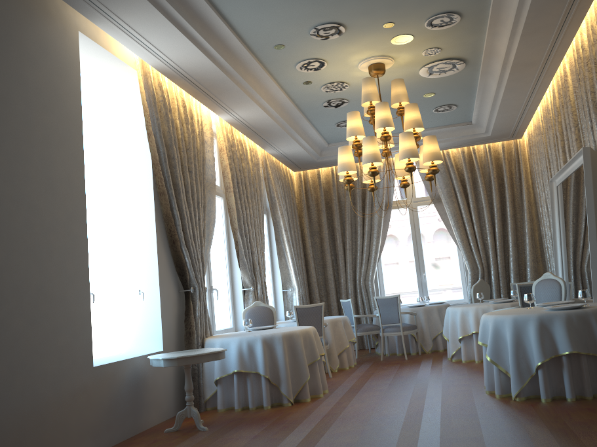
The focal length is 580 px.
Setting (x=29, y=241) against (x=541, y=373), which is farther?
(x=541, y=373)

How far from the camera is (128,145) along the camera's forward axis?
7098mm

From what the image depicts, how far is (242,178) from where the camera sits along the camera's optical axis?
9.70m

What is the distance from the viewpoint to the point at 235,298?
9.56m

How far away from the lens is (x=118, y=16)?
18.4 feet

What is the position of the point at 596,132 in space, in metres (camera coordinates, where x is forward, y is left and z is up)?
(7.01, -3.63, 1.11)

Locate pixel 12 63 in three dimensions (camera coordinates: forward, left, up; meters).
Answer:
(4.82, 2.36, 1.32)

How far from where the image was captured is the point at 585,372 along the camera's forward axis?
5.48m

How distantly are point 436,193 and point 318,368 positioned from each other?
656cm

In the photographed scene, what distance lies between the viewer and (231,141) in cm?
953

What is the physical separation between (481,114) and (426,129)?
1.18m

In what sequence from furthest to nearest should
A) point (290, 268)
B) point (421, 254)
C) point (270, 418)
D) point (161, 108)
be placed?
point (421, 254) → point (290, 268) → point (161, 108) → point (270, 418)

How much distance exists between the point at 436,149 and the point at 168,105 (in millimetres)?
3461

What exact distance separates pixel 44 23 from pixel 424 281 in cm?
942

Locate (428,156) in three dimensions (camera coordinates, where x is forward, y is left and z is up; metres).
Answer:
(7.43, -1.68, 0.87)

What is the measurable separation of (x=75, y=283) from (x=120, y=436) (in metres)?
1.61

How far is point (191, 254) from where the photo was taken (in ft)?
23.8

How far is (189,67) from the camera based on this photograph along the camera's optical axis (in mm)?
6957

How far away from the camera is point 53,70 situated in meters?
5.34

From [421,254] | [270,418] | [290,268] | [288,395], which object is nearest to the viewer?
[270,418]

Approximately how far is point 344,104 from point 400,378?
14.6ft

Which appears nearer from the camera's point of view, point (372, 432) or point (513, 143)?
point (372, 432)
